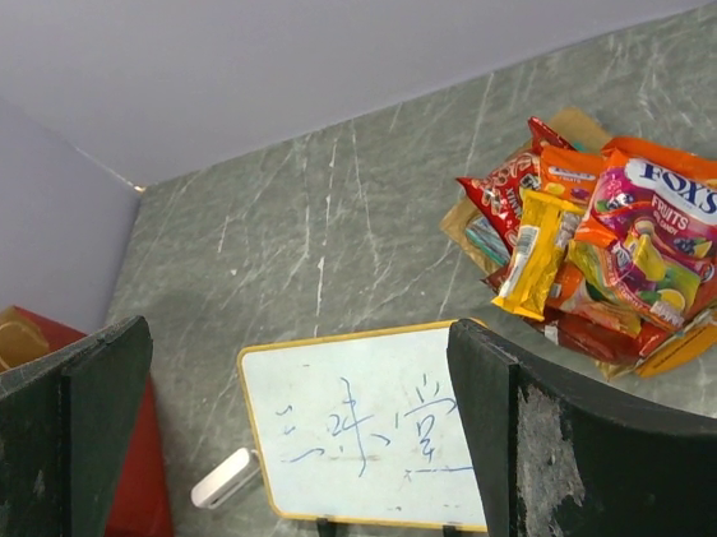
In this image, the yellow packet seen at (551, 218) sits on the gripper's right.
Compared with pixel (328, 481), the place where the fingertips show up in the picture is higher.
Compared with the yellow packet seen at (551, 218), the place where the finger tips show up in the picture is lower.
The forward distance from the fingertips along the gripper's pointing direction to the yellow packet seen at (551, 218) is 10 in.
